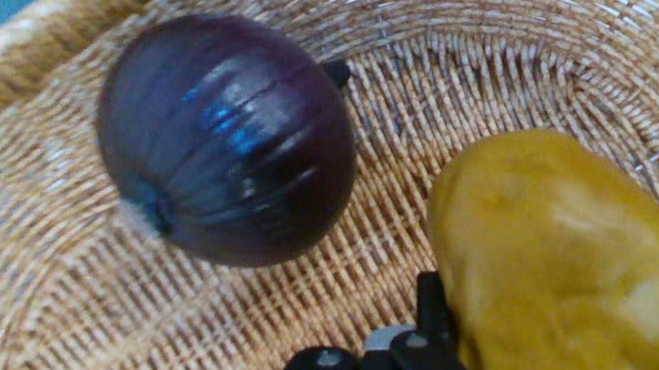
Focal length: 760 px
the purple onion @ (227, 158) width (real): 7 cm
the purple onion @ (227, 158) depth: 19 cm
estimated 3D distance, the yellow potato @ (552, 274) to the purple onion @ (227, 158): 9 cm
